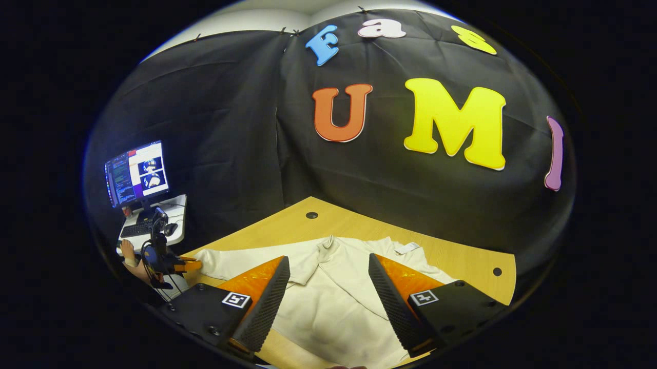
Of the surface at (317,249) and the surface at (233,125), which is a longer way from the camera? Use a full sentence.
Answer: Of the surface at (317,249) and the surface at (233,125), the one with the larger depth is the surface at (233,125).
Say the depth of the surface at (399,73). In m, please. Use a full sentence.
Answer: Looking through the camera, the surface at (399,73) is about 0.411 m away.
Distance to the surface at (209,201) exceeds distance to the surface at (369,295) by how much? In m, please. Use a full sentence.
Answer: With the surface at (369,295) set to zero depth, the surface at (209,201) sits at 0.601 m.
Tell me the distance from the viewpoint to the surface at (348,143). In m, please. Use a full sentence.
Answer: The camera's distance to the surface at (348,143) comes out to 0.663 m.
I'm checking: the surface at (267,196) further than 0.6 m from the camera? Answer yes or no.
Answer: Yes
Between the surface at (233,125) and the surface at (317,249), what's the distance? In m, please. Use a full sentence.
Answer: In the real scene, the surface at (233,125) and the surface at (317,249) are separated by 0.912 m, point to point.
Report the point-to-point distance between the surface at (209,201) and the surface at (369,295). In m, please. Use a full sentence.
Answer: The actual distance between the surface at (209,201) and the surface at (369,295) is close to 1.117 m.
